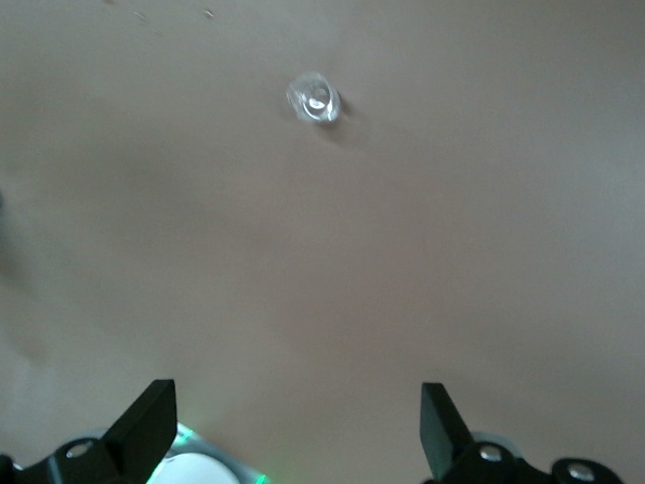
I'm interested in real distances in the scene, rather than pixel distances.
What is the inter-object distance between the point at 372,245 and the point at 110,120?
1.288 ft

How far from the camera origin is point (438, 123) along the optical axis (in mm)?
468

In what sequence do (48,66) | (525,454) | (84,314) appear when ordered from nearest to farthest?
(525,454) → (48,66) → (84,314)

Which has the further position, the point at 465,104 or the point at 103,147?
the point at 103,147

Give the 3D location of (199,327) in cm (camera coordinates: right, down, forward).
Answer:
(-17.4, 12.1, 59.7)

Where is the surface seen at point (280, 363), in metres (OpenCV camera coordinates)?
(-0.057, 0.166, 0.575)

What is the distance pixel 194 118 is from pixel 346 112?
20.0 centimetres

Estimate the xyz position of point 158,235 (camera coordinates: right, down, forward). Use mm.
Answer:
(-228, -9, 585)

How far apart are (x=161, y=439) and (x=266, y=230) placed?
0.412 m

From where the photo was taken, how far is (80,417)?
2.252 ft

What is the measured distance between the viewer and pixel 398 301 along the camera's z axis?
0.518 metres

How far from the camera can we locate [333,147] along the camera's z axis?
1.646 feet

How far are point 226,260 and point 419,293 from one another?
256 mm

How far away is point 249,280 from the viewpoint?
563 mm

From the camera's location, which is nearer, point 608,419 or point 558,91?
point 558,91

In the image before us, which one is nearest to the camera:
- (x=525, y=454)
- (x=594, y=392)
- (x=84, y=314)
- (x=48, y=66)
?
(x=594, y=392)

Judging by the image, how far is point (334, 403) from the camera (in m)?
0.567

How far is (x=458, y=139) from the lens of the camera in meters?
0.466

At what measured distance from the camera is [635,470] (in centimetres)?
48.6

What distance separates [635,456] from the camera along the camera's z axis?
483 millimetres

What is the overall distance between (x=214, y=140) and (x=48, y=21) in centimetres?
28.7

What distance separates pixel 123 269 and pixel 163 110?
0.768 ft
